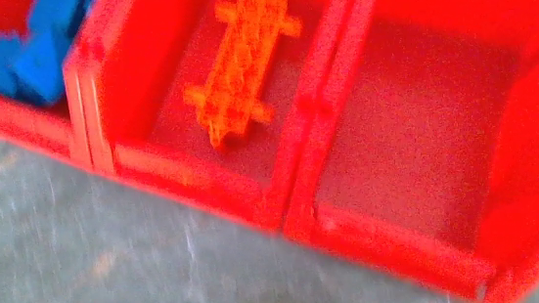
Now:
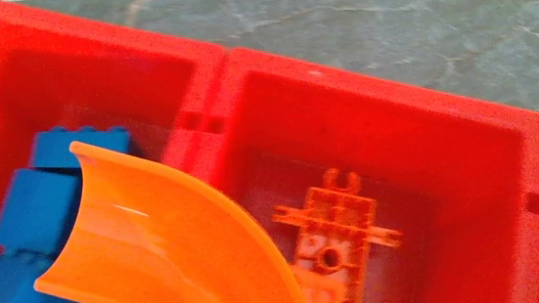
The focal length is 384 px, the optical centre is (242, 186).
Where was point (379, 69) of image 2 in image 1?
out of view
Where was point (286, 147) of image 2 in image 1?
out of view
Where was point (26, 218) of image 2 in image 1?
[48, 14]
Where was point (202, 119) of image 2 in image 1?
out of view
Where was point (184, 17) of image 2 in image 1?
out of view
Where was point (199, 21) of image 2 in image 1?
out of view
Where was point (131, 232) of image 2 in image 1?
out of view
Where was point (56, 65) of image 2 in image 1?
out of view
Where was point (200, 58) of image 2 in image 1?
out of view
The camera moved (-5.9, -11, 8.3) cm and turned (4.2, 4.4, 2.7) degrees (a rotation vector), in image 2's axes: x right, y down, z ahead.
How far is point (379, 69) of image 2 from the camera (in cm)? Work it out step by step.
Same point in image 1: out of view, so can't triangulate
Depth ≈ 23.1 cm
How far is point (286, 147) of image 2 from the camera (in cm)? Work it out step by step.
Same point in image 1: out of view, so can't triangulate
Depth ≈ 19.6 cm
